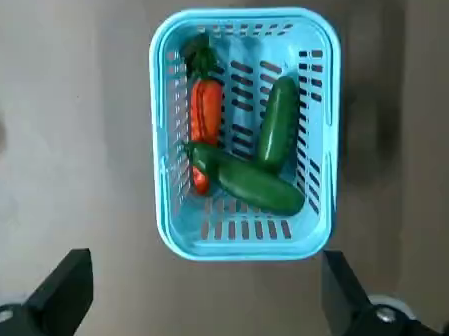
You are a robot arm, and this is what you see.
what's the in-plane offset to the basket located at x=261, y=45 from the tool tip's line Answer: 5.1cm to the right; 11.0cm up
Going 20cm along the direction the fingers point: short of the basket still? Answer: yes
